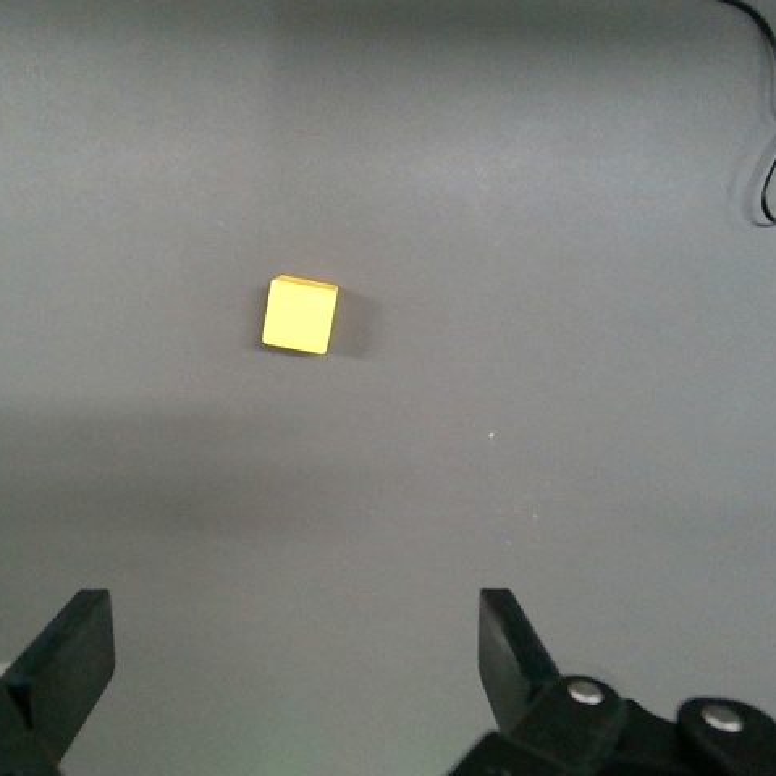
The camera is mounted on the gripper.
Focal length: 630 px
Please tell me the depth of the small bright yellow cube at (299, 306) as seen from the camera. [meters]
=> about 0.474 m
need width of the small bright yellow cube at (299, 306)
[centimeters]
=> about 4.9 cm
